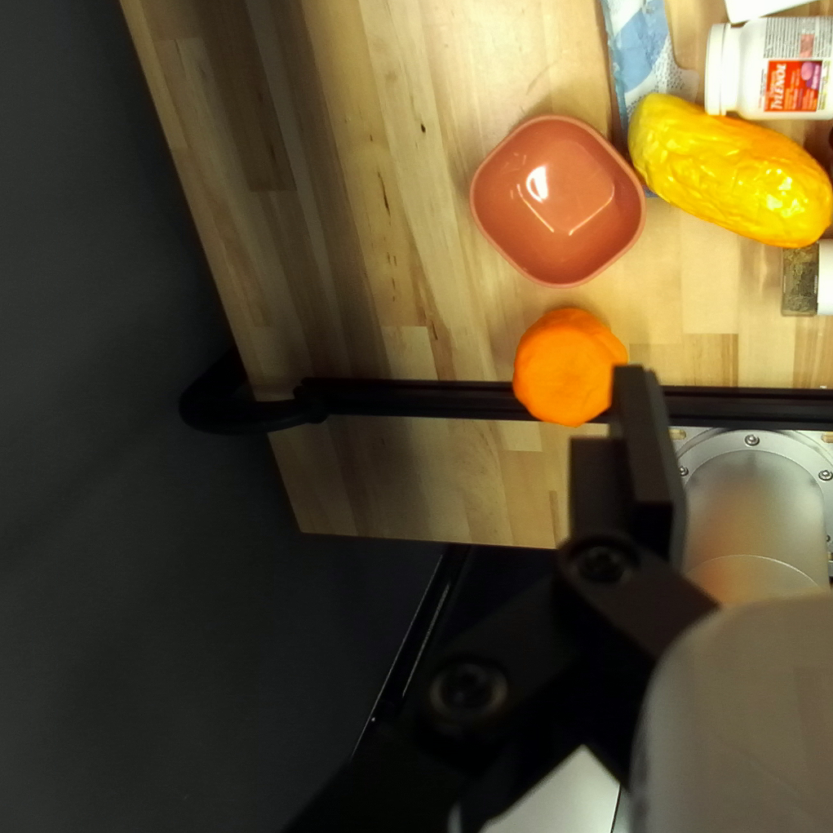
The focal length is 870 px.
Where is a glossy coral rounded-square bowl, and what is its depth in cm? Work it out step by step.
Pixel: (554, 185)
Opposite edges: (501, 142), (613, 260)
Span in pixels = √((613 − 501)² + (260 − 142)²) = 163 px
Physical span ≈ 9.5 cm
Depth = focal length × physical span / span in pixels = 870 × 9.5 / 163 = 50.7 cm
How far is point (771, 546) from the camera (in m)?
0.49
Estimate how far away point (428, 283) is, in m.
0.58
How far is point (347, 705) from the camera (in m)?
0.88
